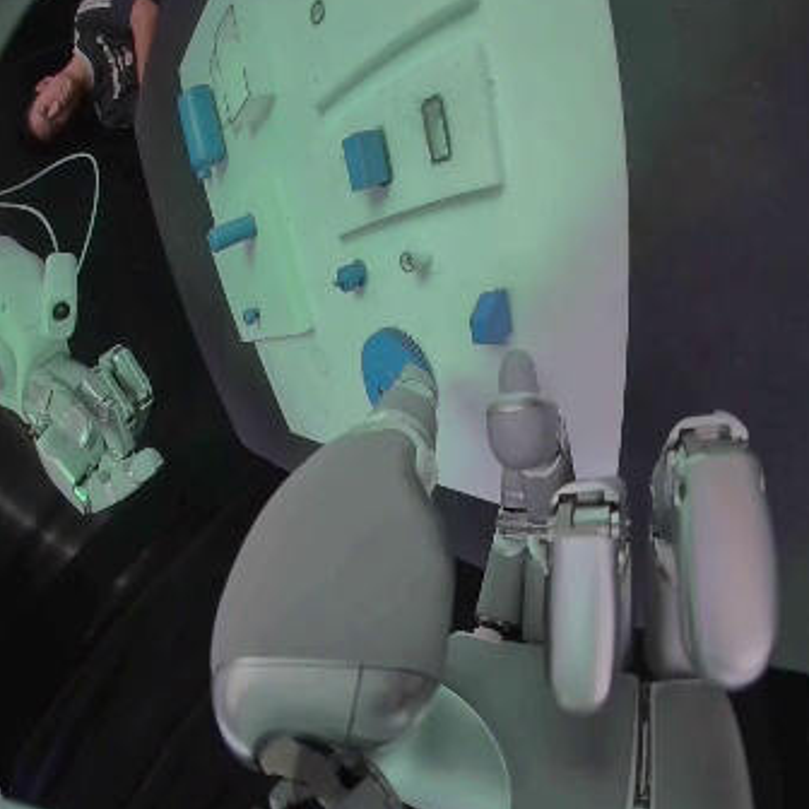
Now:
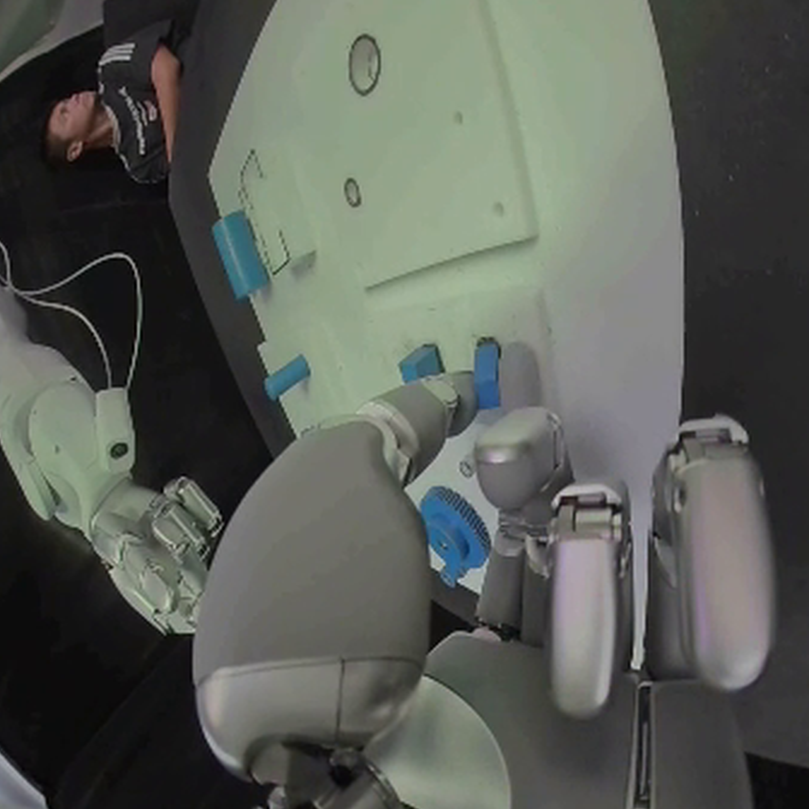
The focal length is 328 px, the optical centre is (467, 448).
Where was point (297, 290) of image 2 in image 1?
[252, 147]
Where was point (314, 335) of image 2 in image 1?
[264, 189]
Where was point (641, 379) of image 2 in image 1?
[586, 114]
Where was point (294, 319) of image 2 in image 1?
[247, 184]
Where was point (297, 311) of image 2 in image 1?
[250, 174]
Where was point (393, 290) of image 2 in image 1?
[346, 100]
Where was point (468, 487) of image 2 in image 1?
[411, 314]
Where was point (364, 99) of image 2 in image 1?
out of view
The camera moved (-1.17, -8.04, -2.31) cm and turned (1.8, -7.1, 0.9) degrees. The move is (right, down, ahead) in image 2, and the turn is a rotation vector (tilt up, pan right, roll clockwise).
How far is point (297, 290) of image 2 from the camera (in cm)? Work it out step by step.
Match in image 1: (252, 147)
Lens distortion: too large to triangulate
Depth ~ 23.3 cm
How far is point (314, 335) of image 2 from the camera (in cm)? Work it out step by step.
Match in image 1: (264, 189)
Lens distortion: too large to triangulate
Depth ~ 23.9 cm
